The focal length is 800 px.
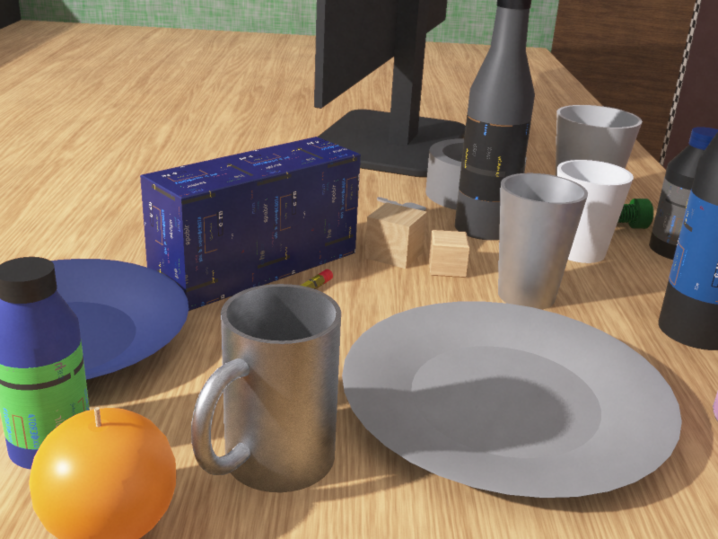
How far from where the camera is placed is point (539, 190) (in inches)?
26.43

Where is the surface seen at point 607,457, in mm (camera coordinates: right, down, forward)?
(148, 112, 480)

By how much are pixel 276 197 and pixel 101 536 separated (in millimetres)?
329

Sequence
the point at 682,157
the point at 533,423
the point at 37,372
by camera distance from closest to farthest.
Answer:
the point at 37,372 → the point at 533,423 → the point at 682,157

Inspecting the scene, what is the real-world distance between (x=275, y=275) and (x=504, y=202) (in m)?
0.200

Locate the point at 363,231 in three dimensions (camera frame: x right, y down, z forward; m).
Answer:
(0.005, -0.037, 0.787)

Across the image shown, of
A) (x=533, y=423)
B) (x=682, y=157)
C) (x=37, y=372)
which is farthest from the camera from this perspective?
(x=682, y=157)

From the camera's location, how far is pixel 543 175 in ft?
2.188

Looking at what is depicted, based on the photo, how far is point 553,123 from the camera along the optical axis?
1.165 meters

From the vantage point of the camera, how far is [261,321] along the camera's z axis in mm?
473

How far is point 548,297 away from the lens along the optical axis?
659 millimetres

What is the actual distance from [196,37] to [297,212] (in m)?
1.042

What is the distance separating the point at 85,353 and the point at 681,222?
1.750 ft

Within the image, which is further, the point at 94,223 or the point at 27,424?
the point at 94,223

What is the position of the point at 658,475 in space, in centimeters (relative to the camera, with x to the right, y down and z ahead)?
(18.0, 12.4, 48.5)

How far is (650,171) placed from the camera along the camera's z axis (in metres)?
0.995

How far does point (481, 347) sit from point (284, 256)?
188 mm

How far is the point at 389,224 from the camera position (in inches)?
27.84

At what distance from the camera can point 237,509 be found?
1.448 feet

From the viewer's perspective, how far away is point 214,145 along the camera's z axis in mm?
999

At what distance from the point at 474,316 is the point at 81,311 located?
0.301 meters

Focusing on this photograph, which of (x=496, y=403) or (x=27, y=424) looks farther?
(x=496, y=403)
